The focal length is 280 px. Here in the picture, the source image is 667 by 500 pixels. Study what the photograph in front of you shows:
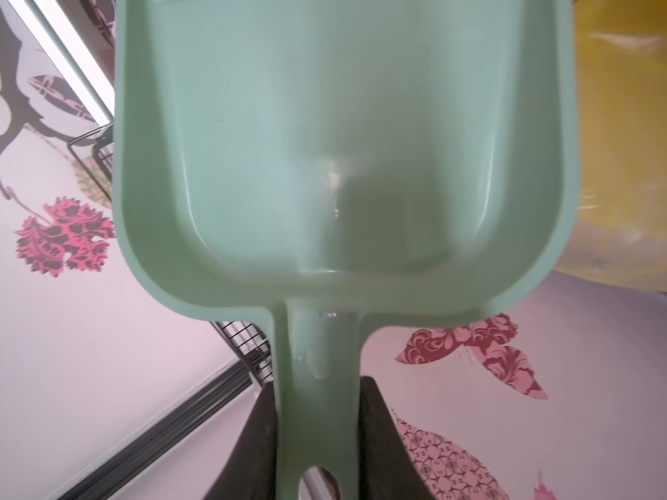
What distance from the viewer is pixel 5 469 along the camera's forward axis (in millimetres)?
343

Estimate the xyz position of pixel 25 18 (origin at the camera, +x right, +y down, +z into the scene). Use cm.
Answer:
(-26.4, -18.4, 21.2)

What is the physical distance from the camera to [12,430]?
1.088ft

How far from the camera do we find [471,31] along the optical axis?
0.098m

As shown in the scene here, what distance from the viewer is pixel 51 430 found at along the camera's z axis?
35.6cm

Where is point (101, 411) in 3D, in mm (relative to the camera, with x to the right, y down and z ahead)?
(-330, 213, 380)

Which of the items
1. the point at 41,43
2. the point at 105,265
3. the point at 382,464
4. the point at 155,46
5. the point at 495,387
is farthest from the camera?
the point at 495,387

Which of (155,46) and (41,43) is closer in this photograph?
(155,46)

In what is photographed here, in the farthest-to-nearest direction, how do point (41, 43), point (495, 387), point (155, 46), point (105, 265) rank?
1. point (495, 387)
2. point (105, 265)
3. point (41, 43)
4. point (155, 46)

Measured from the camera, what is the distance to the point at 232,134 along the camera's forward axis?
0.353ft

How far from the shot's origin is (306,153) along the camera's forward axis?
0.358ft

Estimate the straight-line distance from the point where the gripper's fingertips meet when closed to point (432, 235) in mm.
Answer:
72

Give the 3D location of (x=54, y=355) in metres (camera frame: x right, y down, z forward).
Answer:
(-0.347, 0.122, 0.326)

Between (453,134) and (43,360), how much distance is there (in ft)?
1.590

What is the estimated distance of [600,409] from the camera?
0.337 metres

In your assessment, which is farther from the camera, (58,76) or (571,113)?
(58,76)

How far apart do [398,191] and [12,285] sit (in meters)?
0.416

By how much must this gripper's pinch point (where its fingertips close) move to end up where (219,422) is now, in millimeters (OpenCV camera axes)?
(-166, 197, 326)

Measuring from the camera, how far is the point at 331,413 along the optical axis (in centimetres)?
7.5

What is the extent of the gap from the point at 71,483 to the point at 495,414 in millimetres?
589

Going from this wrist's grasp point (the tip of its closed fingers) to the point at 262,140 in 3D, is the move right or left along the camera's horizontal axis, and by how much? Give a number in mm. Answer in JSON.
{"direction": "left", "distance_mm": 20}

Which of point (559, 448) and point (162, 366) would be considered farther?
point (162, 366)

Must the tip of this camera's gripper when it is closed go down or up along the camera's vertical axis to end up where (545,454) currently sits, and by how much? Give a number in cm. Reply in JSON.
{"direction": "down", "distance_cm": 15.4}

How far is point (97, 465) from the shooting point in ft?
1.310

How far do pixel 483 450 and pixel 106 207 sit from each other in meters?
0.498

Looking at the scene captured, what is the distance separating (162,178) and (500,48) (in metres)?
0.129

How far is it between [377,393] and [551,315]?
44.1 centimetres
